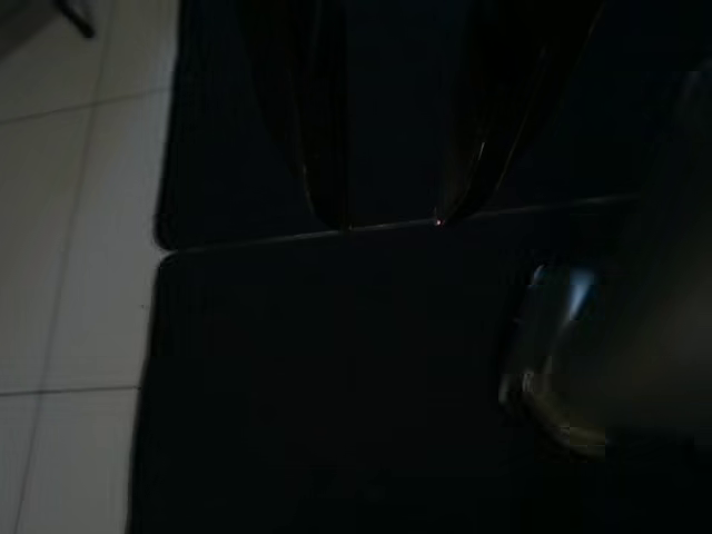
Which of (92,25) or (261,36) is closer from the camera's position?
(261,36)

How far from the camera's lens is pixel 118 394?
63.8cm

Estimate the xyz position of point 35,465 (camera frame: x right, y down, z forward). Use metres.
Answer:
(-0.474, 0.282, 0.643)

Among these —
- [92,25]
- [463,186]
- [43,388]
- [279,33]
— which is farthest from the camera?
[92,25]

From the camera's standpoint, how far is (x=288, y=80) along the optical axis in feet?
0.212

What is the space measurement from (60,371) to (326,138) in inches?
30.88

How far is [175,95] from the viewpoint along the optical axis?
0.788 meters

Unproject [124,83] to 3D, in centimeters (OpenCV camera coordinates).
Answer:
(-46.3, -38.0, 87.0)

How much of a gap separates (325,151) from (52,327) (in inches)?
32.36

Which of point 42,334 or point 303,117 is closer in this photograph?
point 303,117

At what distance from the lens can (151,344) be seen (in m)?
0.636

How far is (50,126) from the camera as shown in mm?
899

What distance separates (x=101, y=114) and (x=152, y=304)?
0.459 metres

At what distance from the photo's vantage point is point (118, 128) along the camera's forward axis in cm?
83.5

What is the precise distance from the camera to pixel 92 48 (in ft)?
3.086

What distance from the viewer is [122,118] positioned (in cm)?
84.0

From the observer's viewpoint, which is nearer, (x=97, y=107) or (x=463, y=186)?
(x=463, y=186)

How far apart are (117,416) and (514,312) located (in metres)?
0.561

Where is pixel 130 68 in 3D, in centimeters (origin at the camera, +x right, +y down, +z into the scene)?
(-45.5, -41.5, 87.9)

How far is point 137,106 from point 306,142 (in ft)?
3.018

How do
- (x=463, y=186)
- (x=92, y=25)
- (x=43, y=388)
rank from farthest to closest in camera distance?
(x=92, y=25) → (x=43, y=388) → (x=463, y=186)

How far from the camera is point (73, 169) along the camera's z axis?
2.759 ft

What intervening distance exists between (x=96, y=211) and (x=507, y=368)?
2.415ft
